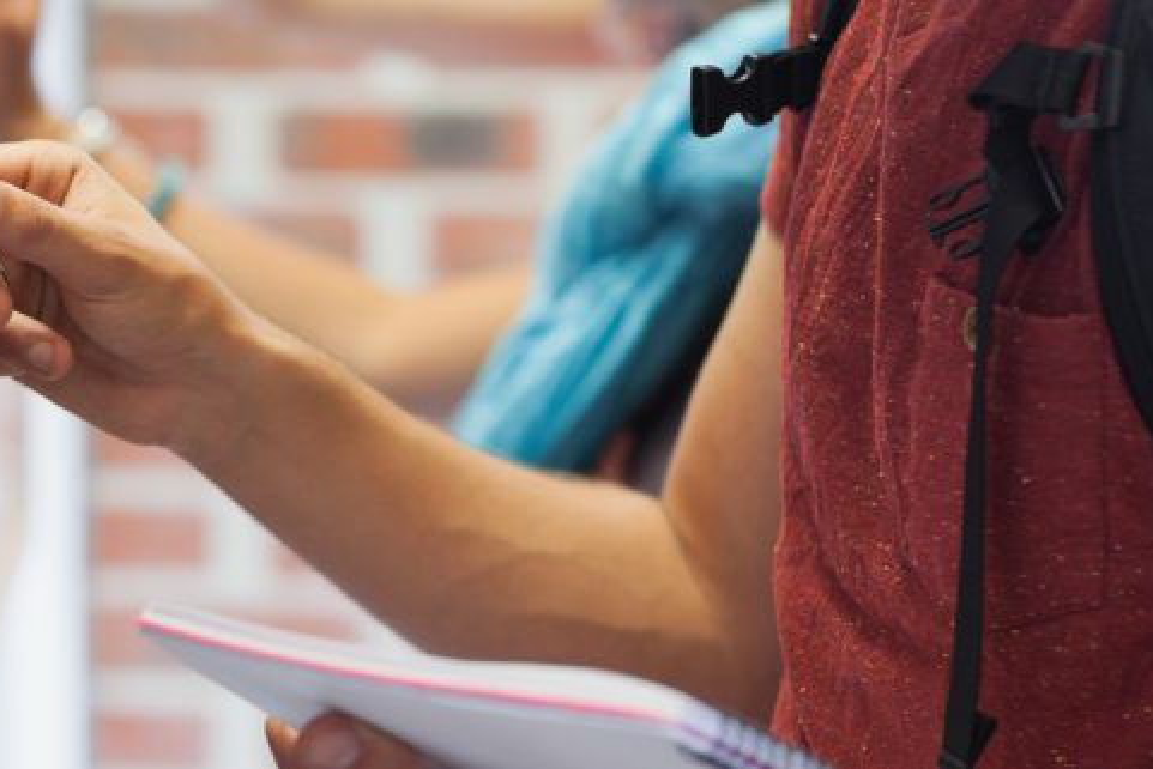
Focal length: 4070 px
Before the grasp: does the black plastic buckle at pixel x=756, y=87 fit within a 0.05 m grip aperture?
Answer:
Yes.
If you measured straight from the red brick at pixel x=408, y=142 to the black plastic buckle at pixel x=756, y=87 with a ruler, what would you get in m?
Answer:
1.65 m.
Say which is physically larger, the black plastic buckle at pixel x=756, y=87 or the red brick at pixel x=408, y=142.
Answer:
The red brick.
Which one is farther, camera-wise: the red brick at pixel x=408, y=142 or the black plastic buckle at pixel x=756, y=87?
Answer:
The red brick.
